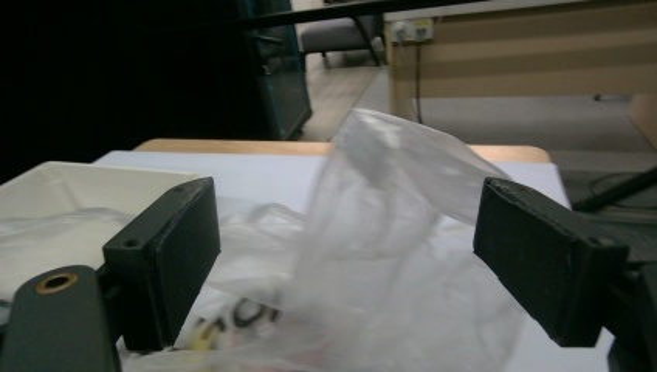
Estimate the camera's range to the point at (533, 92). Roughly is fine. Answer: 55 inches
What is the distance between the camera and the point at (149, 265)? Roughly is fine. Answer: 3 inches
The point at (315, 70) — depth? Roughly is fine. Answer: 136 inches
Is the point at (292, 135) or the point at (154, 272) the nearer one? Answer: the point at (154, 272)
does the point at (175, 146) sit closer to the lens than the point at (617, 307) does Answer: no
